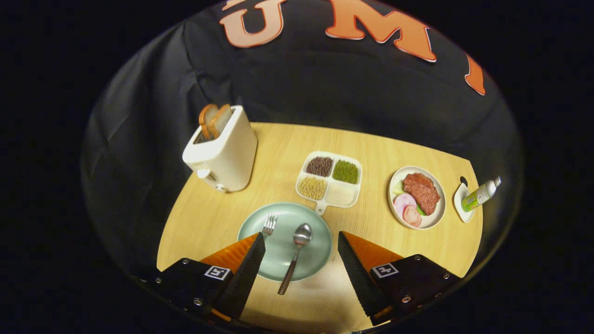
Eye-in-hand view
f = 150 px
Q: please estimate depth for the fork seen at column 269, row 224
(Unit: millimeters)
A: 340 mm
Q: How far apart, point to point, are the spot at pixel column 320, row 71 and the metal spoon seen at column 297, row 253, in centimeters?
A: 62 cm
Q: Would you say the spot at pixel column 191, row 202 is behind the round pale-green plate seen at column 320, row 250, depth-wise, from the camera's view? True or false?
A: True
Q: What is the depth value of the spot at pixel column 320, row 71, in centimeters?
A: 41 cm
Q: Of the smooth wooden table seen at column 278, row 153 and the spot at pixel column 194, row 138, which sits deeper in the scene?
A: The smooth wooden table seen at column 278, row 153
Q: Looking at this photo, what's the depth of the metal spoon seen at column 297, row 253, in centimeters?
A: 29 cm
